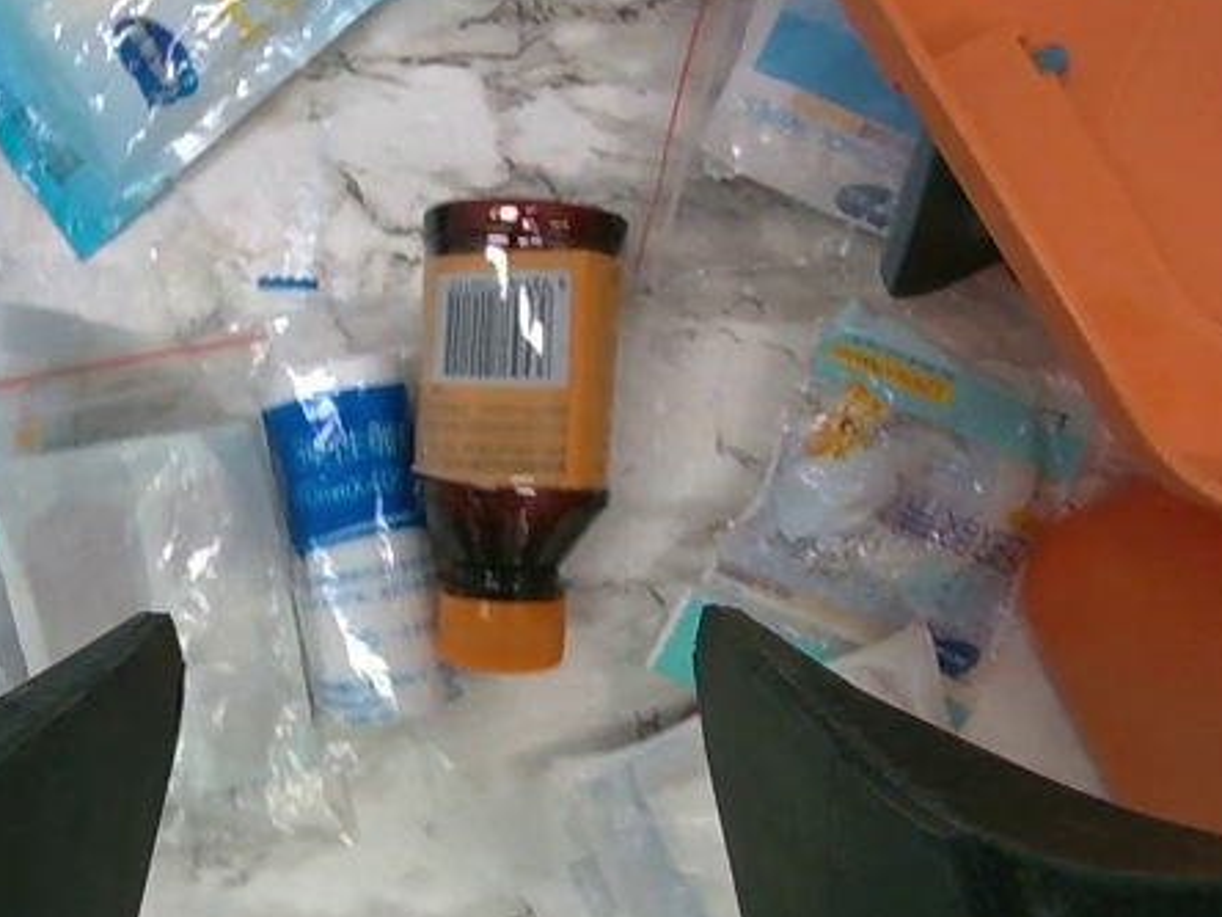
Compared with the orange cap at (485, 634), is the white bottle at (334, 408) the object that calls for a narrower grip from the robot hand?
no
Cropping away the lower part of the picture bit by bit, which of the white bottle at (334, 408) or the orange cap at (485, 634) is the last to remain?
the white bottle
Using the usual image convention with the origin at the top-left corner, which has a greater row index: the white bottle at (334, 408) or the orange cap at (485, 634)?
the orange cap
